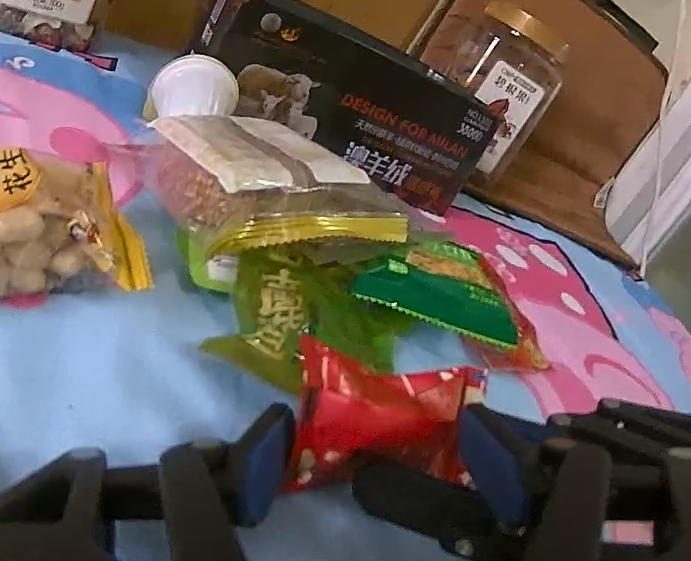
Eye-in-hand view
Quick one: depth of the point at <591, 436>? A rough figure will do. 0.16 meters
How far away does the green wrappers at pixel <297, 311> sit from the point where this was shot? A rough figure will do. 0.18 meters
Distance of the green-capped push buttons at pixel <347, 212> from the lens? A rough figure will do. not in view
